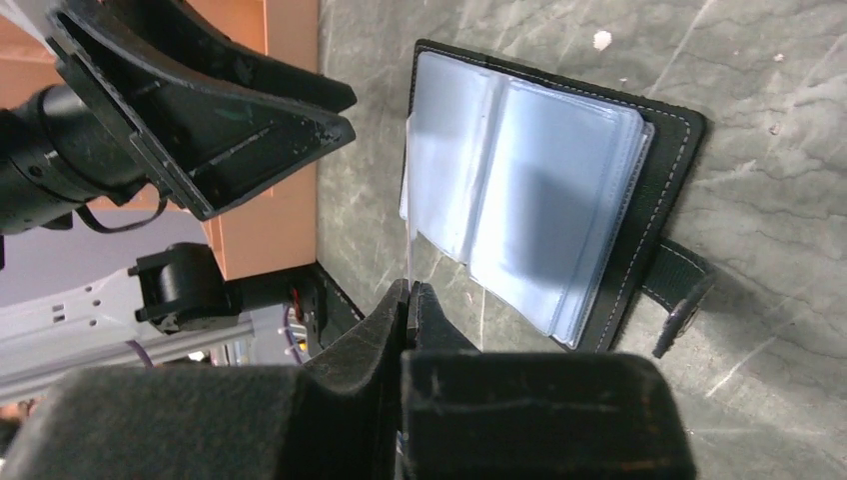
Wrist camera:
- the wallet est. width: 9.9 cm
